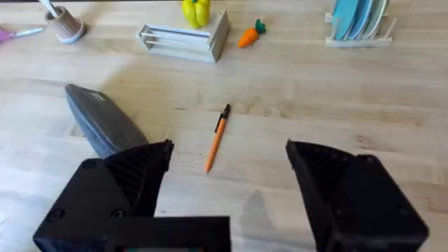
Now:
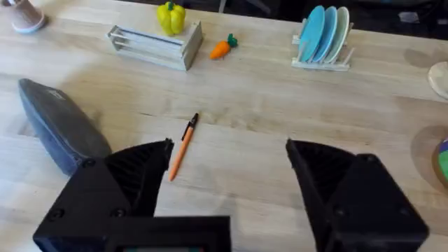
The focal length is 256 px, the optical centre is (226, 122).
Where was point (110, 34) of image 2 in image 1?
[141, 34]
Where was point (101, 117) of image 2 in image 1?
[139, 114]
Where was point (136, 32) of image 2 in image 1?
[164, 29]
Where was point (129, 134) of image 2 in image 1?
[165, 129]
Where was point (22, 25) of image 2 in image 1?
[65, 35]
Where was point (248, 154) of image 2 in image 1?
[283, 142]
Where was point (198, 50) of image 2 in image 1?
[226, 41]
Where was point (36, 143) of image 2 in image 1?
[85, 143]
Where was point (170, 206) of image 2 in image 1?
[206, 198]
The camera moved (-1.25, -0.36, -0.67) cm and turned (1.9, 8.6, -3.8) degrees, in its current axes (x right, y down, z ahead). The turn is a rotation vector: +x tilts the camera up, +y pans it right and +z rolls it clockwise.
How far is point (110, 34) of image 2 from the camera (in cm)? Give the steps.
In image 1: (141, 34)
Lens distortion: small
Without the rotation = (141, 34) rotated by (-1.9, -8.6, 3.8) degrees = (103, 31)
Shift in x = 103 − 110 = -7 px, too small to triangulate
Depth ≈ 56.8 cm
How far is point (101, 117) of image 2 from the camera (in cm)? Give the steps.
In image 1: (139, 114)
Lens distortion: small
Without the rotation = (139, 114) rotated by (-1.9, -8.6, 3.8) degrees = (94, 115)
Shift in x = 94 − 101 = -7 px, too small to triangulate
Depth ≈ 54.7 cm
